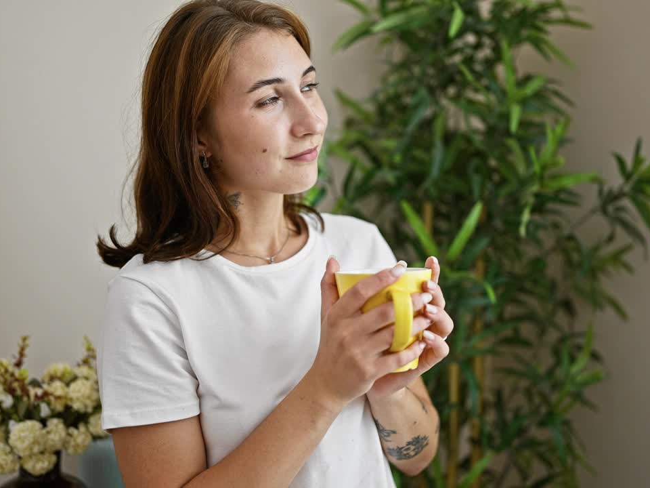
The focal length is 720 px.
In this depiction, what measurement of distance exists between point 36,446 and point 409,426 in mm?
731

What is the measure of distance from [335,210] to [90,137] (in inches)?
26.0

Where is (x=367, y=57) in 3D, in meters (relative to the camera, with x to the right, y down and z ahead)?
(0.13, -0.58, 2.24)

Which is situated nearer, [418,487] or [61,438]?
[61,438]

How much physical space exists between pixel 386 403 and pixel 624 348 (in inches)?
48.6

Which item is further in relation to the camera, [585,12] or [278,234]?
[585,12]

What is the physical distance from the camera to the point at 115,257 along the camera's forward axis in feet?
3.42

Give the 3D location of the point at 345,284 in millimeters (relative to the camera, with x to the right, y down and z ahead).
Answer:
(24, 47, 832)

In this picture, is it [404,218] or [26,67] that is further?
[404,218]

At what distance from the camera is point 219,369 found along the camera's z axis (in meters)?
0.94

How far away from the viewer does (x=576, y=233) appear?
6.93ft

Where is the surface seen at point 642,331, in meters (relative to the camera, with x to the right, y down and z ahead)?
(0.86, 0.24, 1.94)

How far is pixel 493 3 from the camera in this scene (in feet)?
6.42

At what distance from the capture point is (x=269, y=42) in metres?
0.97

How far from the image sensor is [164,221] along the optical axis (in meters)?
1.02

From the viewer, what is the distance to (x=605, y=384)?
80.8 inches

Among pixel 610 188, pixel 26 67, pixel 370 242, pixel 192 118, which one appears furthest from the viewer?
pixel 610 188

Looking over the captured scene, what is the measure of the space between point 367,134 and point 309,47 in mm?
1029

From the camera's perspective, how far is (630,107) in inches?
76.5

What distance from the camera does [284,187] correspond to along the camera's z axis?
38.3 inches

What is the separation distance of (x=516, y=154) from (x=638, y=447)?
0.89 m

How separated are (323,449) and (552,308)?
131 centimetres

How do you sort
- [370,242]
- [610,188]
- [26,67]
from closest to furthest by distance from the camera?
[370,242], [26,67], [610,188]
